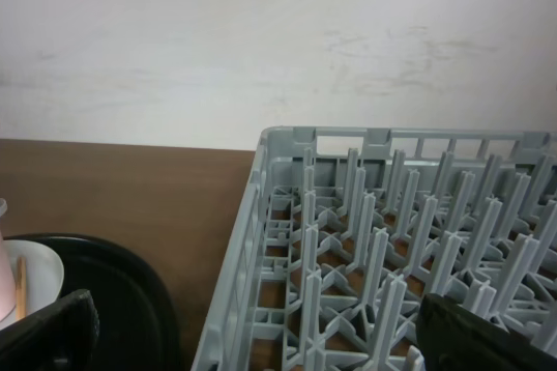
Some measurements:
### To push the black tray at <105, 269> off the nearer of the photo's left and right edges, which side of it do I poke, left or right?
Right.

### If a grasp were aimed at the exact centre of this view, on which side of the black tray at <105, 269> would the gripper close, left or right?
Right.

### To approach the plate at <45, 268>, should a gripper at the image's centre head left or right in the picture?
Left.

